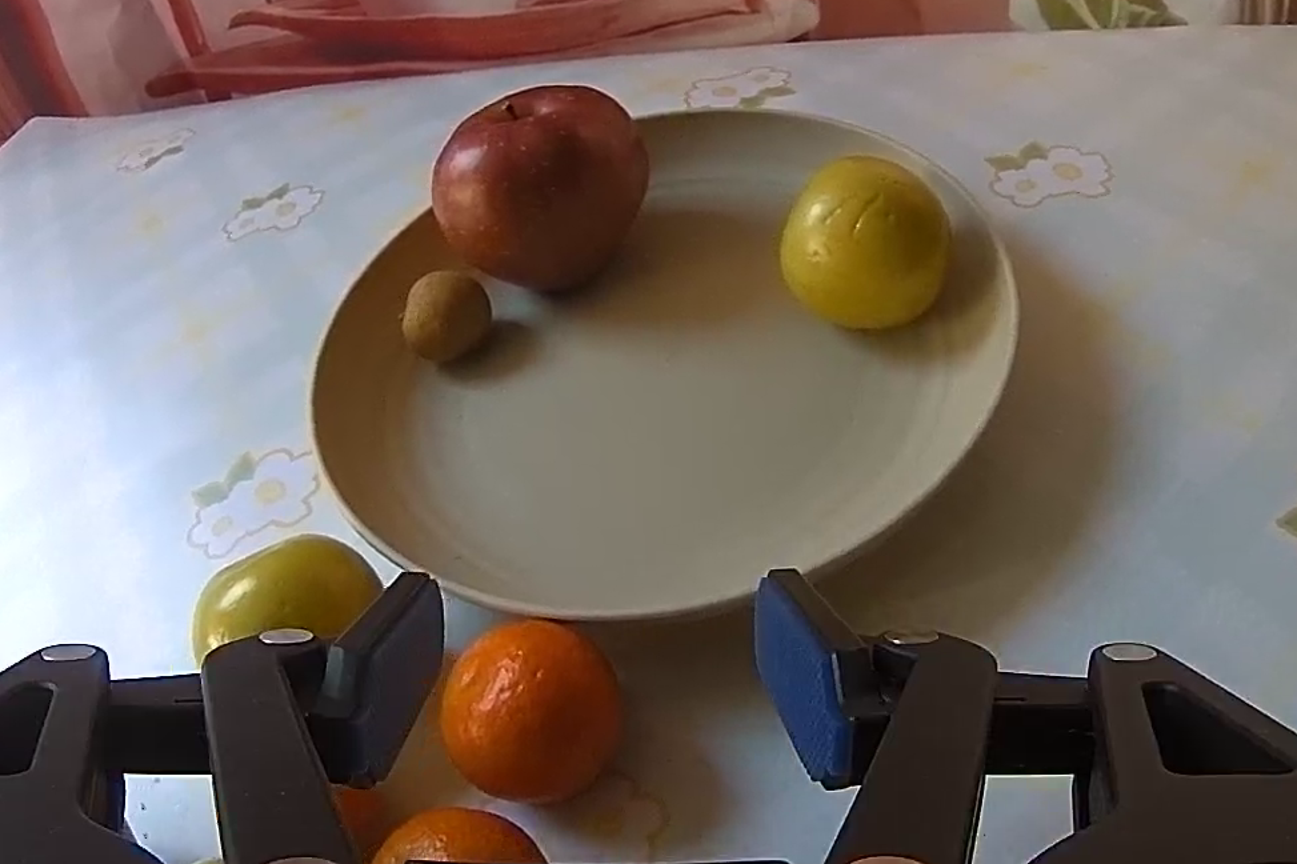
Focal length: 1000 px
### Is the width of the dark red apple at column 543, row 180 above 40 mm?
Yes

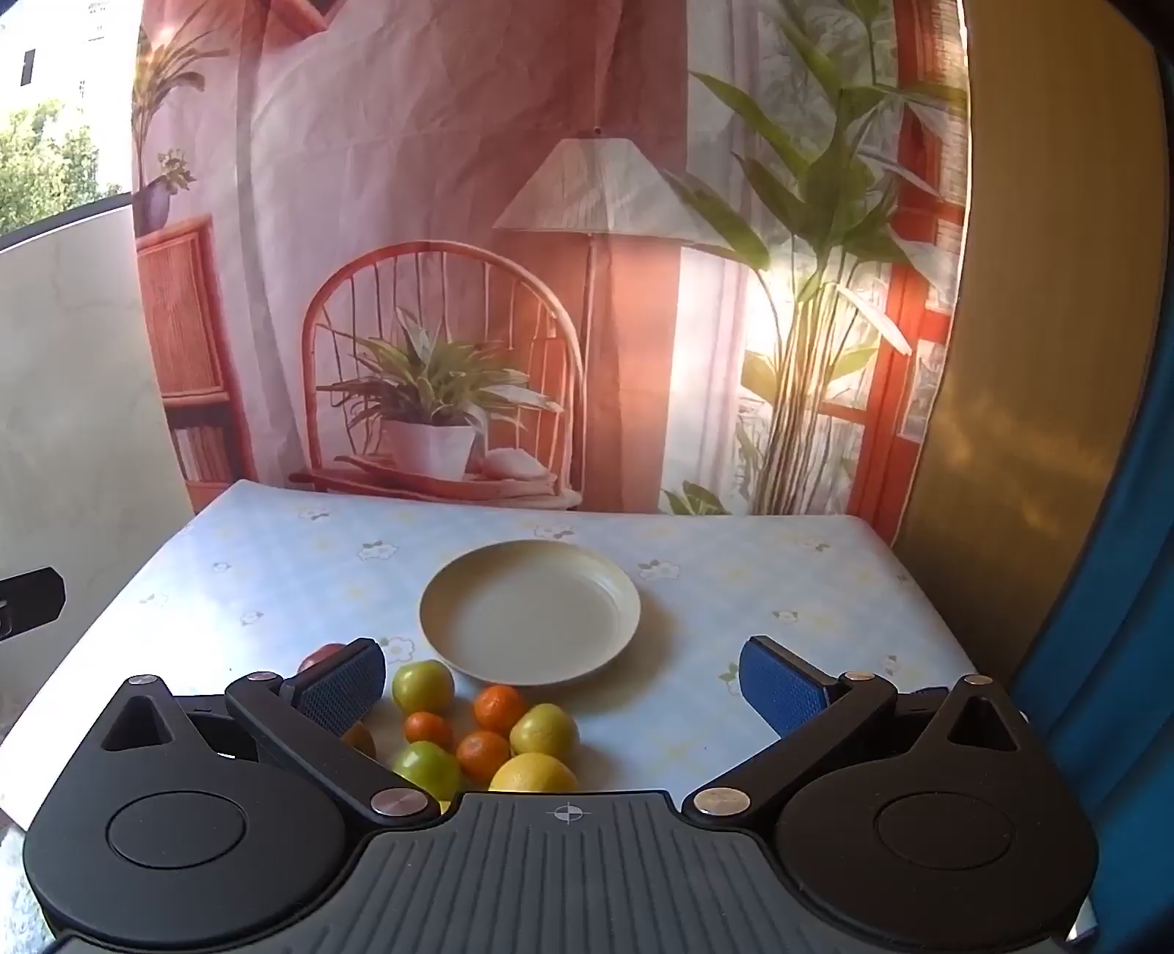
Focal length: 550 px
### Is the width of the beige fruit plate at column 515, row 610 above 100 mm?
Yes

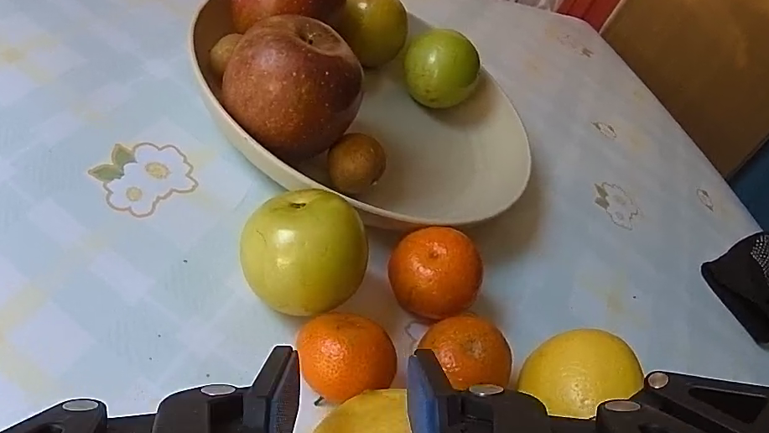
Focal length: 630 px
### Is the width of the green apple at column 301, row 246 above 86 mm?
No

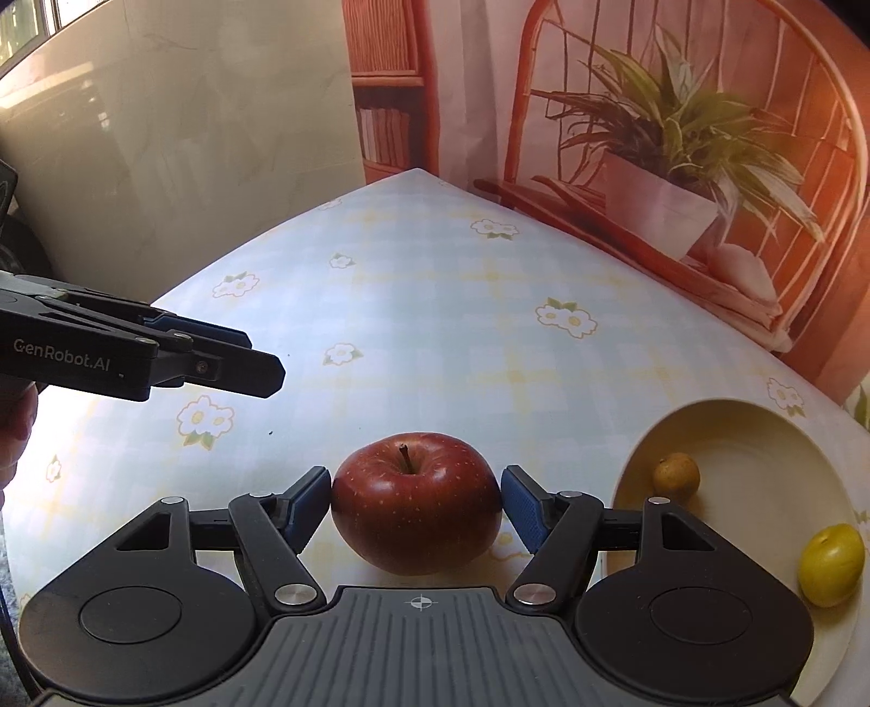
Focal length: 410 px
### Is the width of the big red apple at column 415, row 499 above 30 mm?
Yes

